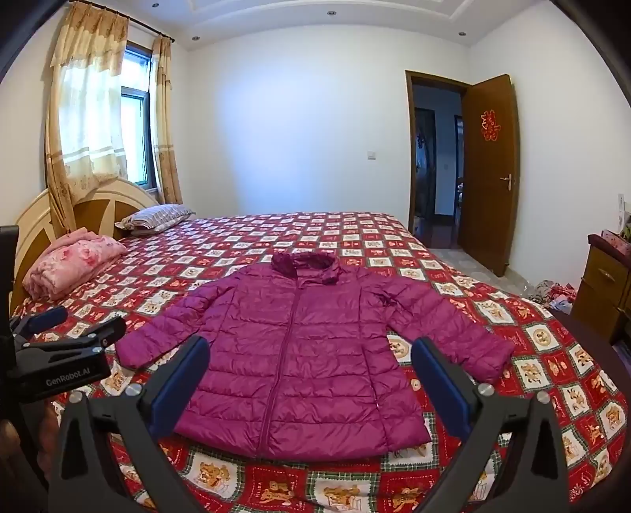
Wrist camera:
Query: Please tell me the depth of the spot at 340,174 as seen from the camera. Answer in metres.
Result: 2.37
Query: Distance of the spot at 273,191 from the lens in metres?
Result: 2.47
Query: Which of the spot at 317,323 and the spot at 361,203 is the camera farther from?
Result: spot at 361,203
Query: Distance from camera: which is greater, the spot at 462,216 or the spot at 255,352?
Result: spot at 462,216
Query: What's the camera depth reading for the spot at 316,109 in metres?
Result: 2.10
